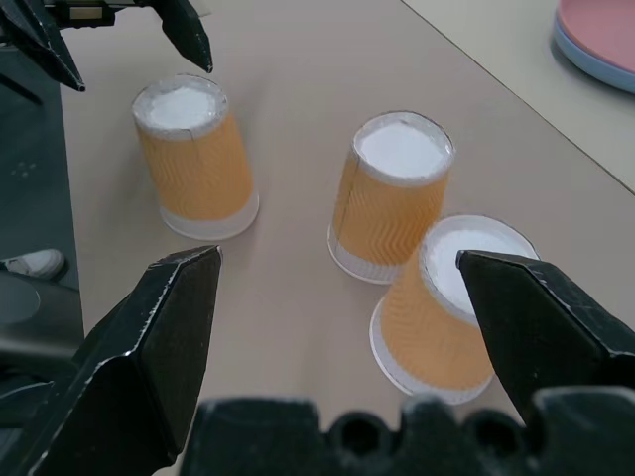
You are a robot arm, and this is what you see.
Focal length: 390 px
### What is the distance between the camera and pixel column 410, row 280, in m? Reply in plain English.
The camera sees pixel column 410, row 280 at a depth of 0.174 m.

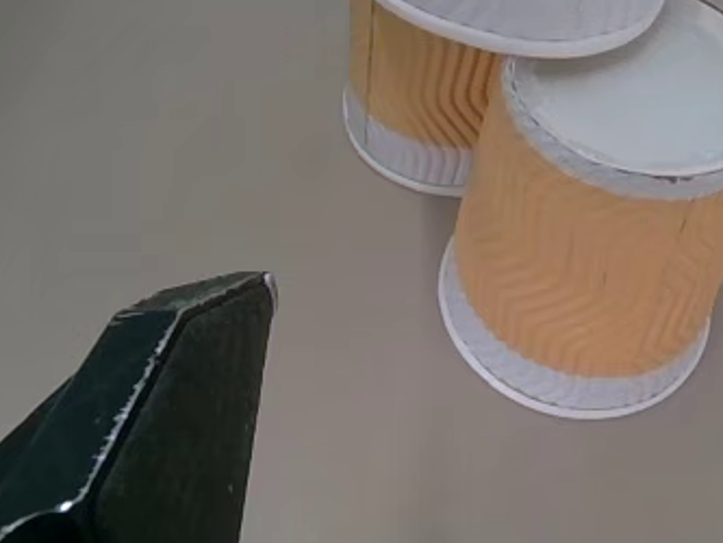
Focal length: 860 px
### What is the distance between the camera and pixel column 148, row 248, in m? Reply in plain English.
The camera sees pixel column 148, row 248 at a depth of 0.243 m.

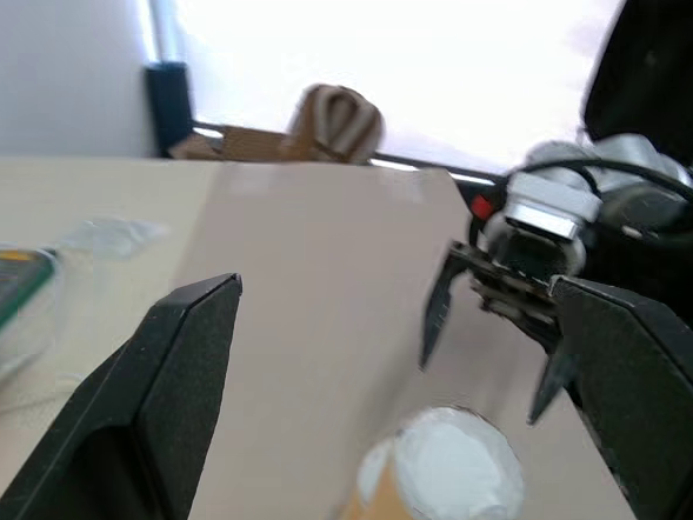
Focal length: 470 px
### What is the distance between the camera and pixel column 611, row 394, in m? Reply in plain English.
The camera sees pixel column 611, row 394 at a depth of 0.079 m.

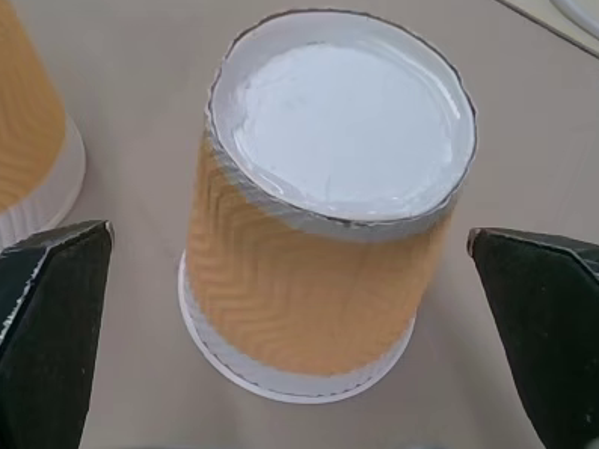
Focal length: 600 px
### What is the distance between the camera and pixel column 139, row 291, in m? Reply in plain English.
The camera sees pixel column 139, row 291 at a depth of 0.181 m.

